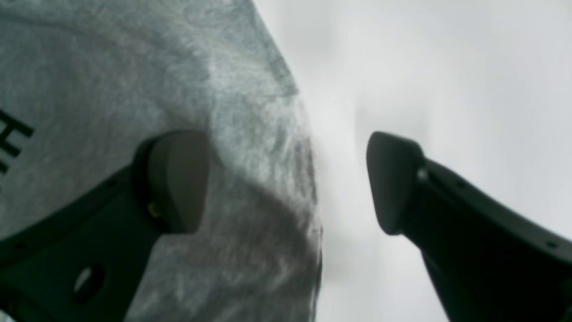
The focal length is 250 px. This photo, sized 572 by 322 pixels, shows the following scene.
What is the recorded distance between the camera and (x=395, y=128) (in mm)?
162

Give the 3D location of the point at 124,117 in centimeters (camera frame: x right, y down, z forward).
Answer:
(-7.6, -2.0, 11.4)

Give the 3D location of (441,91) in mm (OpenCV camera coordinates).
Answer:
(103, -47, 162)

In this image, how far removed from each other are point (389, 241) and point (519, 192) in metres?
0.09

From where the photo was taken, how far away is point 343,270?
154 millimetres

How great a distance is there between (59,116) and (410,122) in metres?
0.19

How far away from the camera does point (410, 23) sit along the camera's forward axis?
16.5 centimetres

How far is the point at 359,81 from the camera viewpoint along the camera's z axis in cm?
16.3

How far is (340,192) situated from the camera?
157 millimetres

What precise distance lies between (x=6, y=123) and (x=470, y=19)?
0.27m

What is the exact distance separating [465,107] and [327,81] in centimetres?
9.3

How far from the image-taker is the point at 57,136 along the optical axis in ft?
0.37

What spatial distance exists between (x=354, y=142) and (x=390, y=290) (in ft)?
0.32

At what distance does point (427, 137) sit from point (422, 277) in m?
0.09

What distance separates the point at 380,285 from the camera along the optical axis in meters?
0.15

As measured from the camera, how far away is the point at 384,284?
0.15m

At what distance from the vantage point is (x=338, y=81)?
0.532 ft

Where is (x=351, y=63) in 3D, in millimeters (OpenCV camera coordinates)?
(44, -65, 163)
